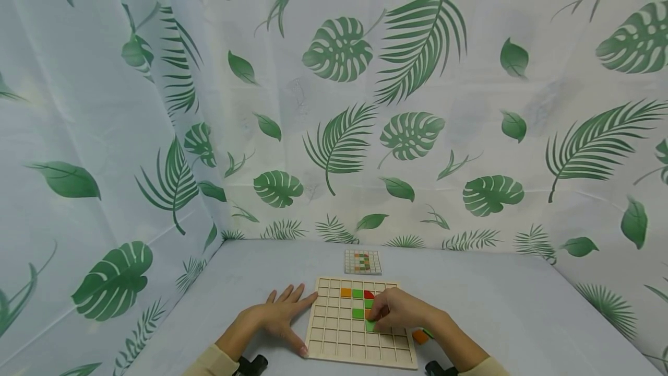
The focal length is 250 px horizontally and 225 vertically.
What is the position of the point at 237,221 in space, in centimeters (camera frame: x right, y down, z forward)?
(-28.0, 12.0, 81.7)

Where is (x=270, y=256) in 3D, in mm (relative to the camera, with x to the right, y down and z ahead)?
(-164, 236, 781)

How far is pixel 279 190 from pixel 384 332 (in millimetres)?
468

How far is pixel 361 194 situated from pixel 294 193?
7.70 inches

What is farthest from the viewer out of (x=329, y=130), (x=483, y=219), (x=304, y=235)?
(x=304, y=235)

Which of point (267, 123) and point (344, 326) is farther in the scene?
point (267, 123)

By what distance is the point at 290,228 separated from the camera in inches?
32.71

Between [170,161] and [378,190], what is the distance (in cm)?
50.4

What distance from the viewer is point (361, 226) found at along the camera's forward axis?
2.613 feet

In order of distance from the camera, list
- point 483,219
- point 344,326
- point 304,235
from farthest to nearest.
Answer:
point 304,235 > point 483,219 > point 344,326

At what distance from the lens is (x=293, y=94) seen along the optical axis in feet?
2.01

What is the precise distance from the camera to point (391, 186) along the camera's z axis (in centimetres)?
69.2

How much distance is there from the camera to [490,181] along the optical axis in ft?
2.14

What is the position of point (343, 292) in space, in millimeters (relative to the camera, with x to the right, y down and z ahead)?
(50, 293, 642)

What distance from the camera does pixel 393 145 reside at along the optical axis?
0.63m

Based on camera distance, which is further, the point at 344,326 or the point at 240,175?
the point at 240,175

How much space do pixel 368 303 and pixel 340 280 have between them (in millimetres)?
100

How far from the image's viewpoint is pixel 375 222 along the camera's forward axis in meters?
0.78

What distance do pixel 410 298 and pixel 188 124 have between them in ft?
2.02

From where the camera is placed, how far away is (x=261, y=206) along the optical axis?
0.78m

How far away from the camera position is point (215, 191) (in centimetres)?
68.8

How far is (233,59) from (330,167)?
37.0cm

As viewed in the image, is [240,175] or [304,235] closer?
[240,175]
